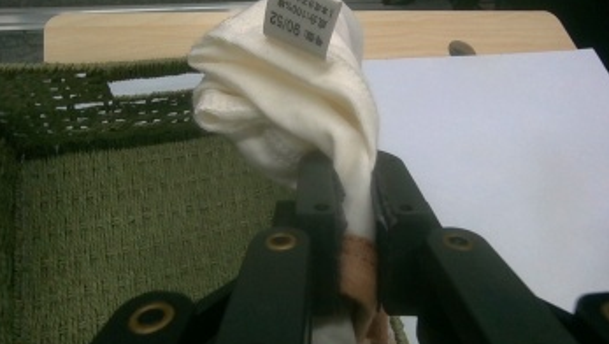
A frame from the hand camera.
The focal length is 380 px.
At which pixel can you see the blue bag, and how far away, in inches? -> I don't see a blue bag.
